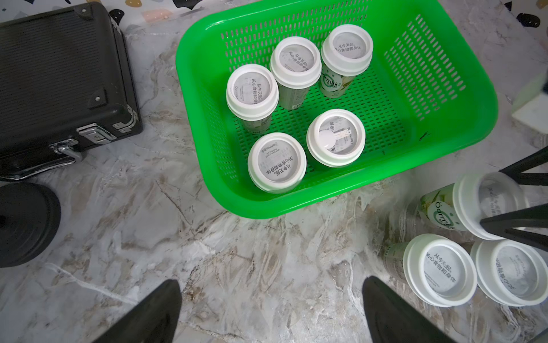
Straight-line distance, gripper fingertips to the black case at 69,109? Report lengths in millimeters. A rough figure will do.
345 mm, roughly.
Straight-line distance, gripper fingertips to the yogurt cup at 252,86? Report lengths in millimeters. A rough figure will do.
222 mm, roughly.
Straight-line distance, gripper fingertips to the basket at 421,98? Report lengths in millimeters. A rough figure will do.
356 mm, roughly.
